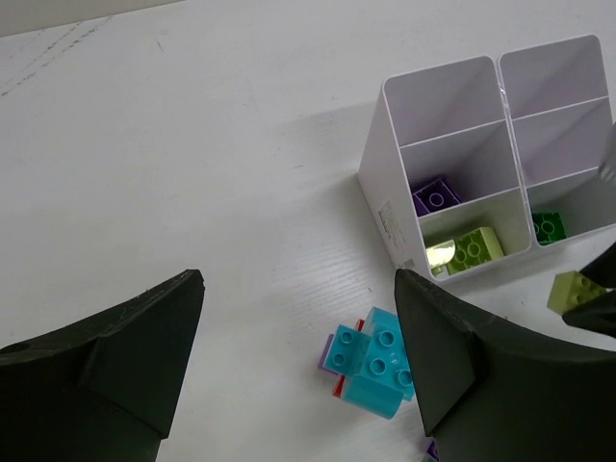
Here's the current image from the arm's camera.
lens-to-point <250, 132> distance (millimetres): 409
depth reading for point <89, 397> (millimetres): 75
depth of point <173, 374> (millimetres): 119
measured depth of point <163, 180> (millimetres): 384
